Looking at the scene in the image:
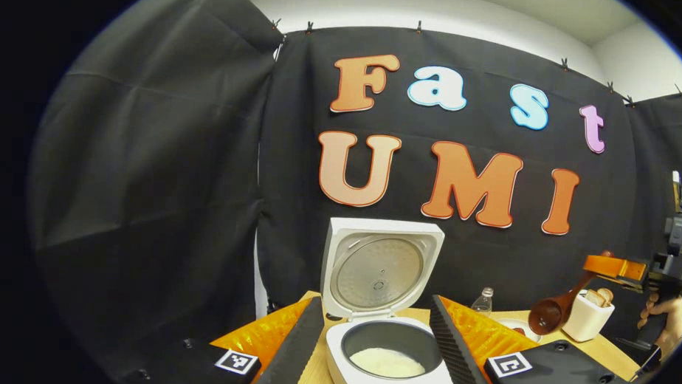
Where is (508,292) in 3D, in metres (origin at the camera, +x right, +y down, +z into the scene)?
(0.666, 0.464, 0.694)

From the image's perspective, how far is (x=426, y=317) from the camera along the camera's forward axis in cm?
66.0

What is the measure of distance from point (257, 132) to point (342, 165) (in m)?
0.42

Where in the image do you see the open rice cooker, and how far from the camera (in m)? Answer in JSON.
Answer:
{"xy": [389, 379], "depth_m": 0.256}

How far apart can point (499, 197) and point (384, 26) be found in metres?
0.99

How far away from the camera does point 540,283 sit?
65.2 cm

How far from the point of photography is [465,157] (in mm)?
753

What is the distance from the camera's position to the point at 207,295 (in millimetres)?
706

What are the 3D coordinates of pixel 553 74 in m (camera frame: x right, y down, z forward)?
(0.943, -0.668, 0.623)

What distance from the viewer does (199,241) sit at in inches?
27.67

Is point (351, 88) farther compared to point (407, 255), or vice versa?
point (351, 88)

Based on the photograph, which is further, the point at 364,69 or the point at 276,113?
the point at 276,113

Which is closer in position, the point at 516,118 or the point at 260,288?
the point at 516,118

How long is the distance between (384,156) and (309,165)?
0.31 meters

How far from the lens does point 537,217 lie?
672 mm

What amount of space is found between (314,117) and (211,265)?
76.1 cm

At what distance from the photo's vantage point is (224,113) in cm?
75.5

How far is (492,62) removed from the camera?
0.72 m
